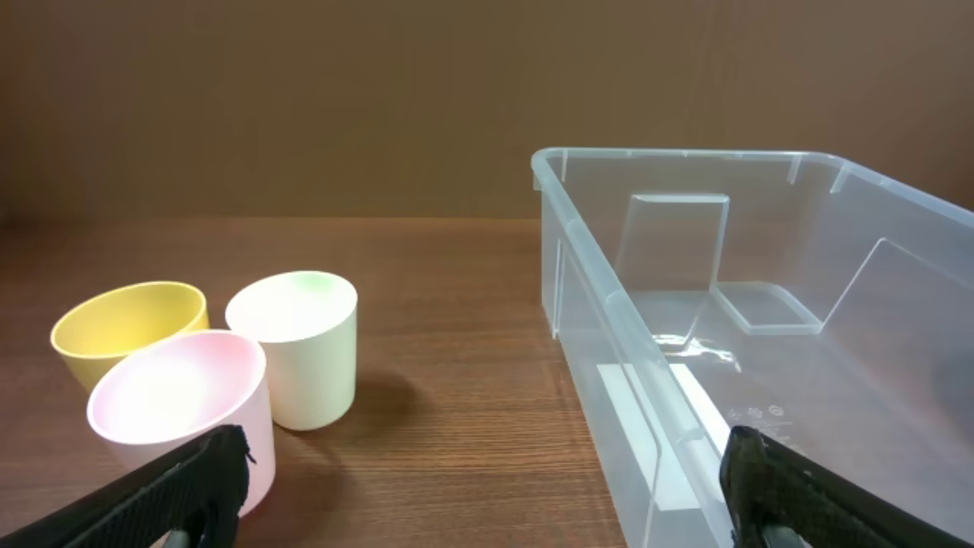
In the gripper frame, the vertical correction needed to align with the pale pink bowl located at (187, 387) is 10.5 centimetres down.
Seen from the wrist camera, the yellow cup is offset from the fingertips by 22.5 centimetres to the left.
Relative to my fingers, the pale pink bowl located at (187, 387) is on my left.
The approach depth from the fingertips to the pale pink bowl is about 14.7 centimetres.
